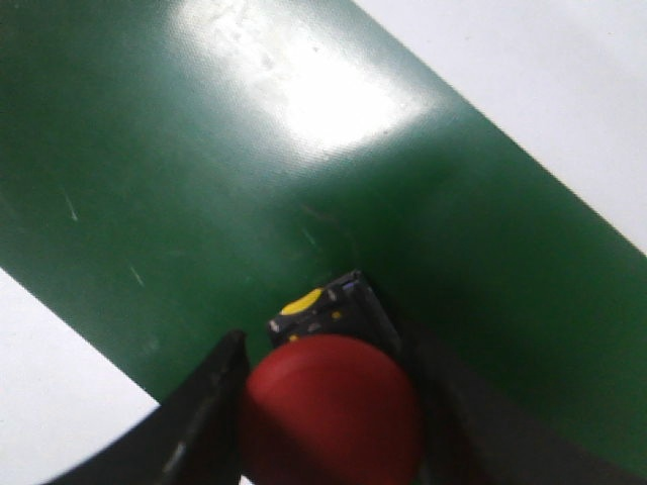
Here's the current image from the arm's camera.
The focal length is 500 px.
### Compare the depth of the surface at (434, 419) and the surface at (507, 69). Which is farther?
surface at (507, 69)

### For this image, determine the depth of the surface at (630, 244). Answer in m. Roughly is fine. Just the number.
0.16

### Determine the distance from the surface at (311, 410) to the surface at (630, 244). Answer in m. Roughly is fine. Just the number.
0.13

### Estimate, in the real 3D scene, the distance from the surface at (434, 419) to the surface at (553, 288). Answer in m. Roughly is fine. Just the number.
0.10

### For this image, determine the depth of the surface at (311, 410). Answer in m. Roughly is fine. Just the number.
0.09

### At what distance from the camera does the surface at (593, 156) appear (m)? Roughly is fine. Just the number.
0.23

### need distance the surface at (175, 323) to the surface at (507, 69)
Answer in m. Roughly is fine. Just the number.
0.18

